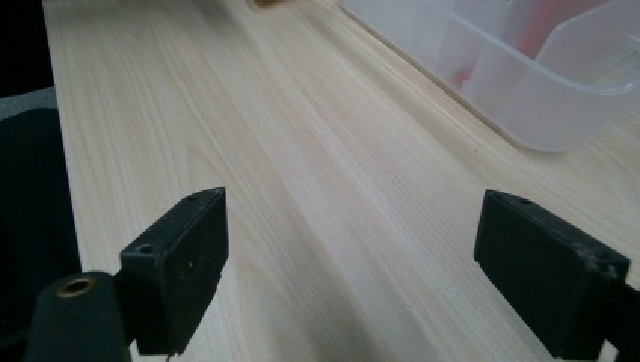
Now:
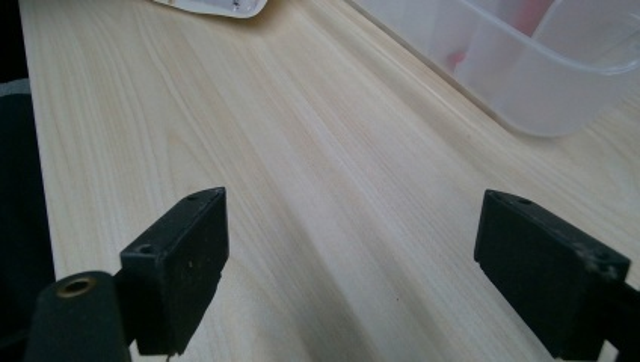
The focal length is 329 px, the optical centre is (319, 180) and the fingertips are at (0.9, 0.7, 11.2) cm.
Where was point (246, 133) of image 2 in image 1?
[262, 147]
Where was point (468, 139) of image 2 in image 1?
[475, 153]
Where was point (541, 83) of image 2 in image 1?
[544, 102]
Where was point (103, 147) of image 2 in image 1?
[126, 159]
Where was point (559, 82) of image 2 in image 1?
[561, 101]
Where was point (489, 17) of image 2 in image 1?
[494, 40]
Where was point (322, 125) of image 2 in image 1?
[335, 140]
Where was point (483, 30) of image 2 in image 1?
[489, 52]
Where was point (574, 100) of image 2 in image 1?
[576, 118]
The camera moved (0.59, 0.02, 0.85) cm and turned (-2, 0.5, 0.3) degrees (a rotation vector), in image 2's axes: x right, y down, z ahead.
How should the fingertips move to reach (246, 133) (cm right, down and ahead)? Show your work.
Same point in image 1: (262, 147)
Lens distortion: small
Without the rotation = (262, 147) rotated by (2, -0.5, -0.3) degrees = (259, 136)
Shift in x = 259 - 246 = 13 px
Pixels from centre = 259 - 319 = -60 px
Depth = (focal length * move right - pixels from centre * move ahead) / shift = (329 * 0.59 - (-60) * 0.85) / 13 = (194.11 - (-51)) / 13 = 245.11 / 13 = 18.9 cm
Right of the camera = (x - centre x) * depth / focal length = (246 - 319) * 18.9 / 329 = -4.2 cm
Down from the camera = (y - centre y) * depth / focal length = (133 - 180) * 18.9 / 329 = -2.7 cm
Offset = (right, down, depth) - fingertips = (-4.2, -2.7, 18.9) - (0.9, 0.7, 11.2) = (-5.1, -3.4, 7.7) cm
Between the fingers? no
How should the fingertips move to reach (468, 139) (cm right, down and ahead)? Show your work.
Same point in image 1: (475, 153)
Lens distortion: small
Without the rotation = (475, 153) rotated by (2, -0.5, -0.3) degrees = (472, 141)
Shift in x = 472 - 468 = 4 px, too small to triangulate
Depth: about 17.1 cm
Right of the camera = (x - centre x) * depth / focal length = (468 - 319) * 17.1 / 329 = 7.7 cm
Down from the camera = (y - centre y) * depth / focal length = (139 - 180) * 17.1 / 329 = -2.1 cm
Offset = (right, down, depth) - fingertips = (7.7, -2.1, 17.1) - (0.9, 0.7, 11.2) = (6.8, -2.8, 5.9) cm
Between the fingers? no
